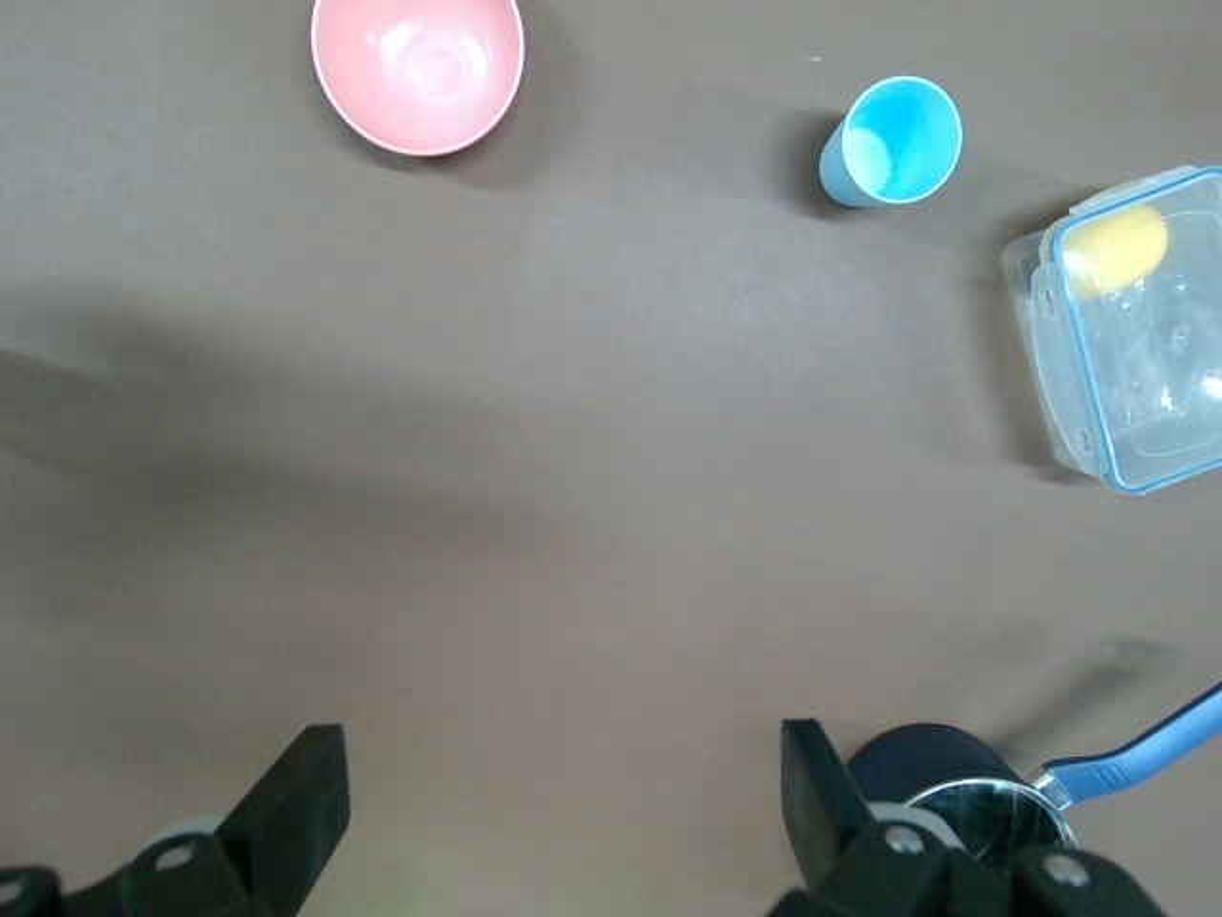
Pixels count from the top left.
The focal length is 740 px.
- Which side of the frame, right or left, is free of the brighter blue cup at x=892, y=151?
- Left.
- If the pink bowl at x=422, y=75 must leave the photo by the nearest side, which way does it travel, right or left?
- Left.
